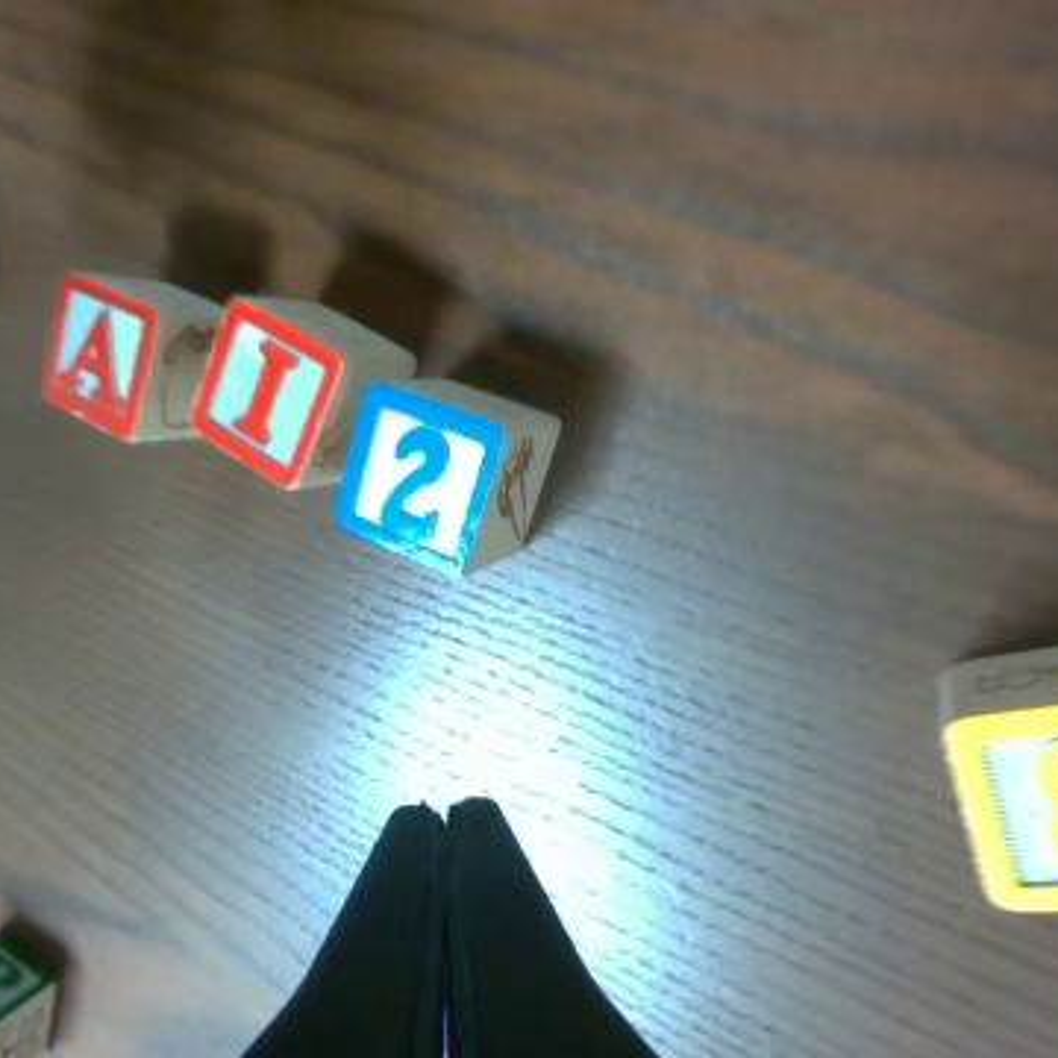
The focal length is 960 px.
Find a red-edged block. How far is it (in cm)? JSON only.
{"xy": [301, 357], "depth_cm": 18.3}
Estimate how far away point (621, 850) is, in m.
0.201
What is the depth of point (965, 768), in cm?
14.1
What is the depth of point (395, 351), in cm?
19.9
